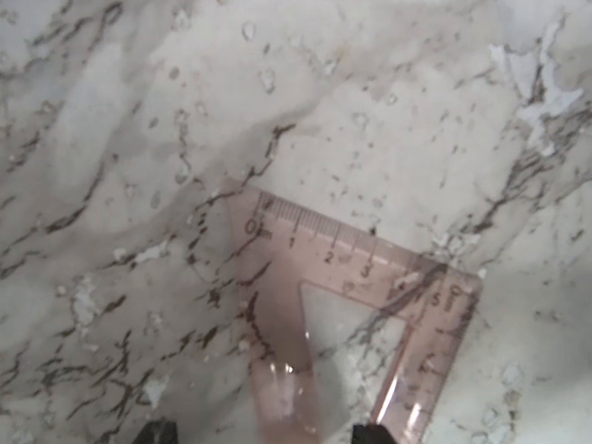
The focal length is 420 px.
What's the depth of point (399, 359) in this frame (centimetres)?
Looks like 11.2 centimetres.
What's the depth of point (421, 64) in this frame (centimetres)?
Looks like 10.2 centimetres.
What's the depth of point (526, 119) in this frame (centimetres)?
Looks like 11.1 centimetres.
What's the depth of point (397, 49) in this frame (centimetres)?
Looks like 10.0 centimetres.
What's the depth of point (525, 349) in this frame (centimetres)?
Looks like 12.1 centimetres.
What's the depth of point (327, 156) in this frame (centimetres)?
Looks like 9.9 centimetres.
